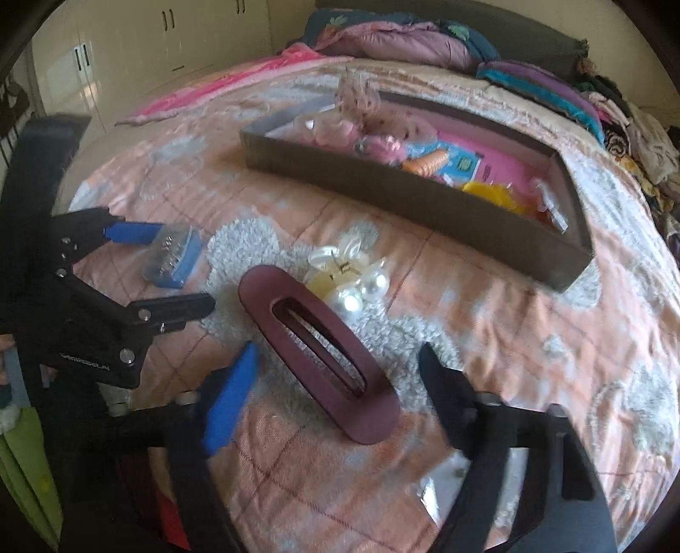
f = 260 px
Please tell me whether the surface at (x=451, y=344) or the surface at (x=488, y=266) is farther from the camera.

the surface at (x=488, y=266)

Estimate depth: the surface at (x=354, y=423).

9.8 cm

Please estimate how far the surface at (x=354, y=423) lies from the surface at (x=488, y=266).

12.4 cm

Which has the larger depth value, the surface at (x=455, y=430) or the surface at (x=387, y=469)?

the surface at (x=387, y=469)

Could you estimate how far the surface at (x=457, y=356) is from the camera?

12.1 cm

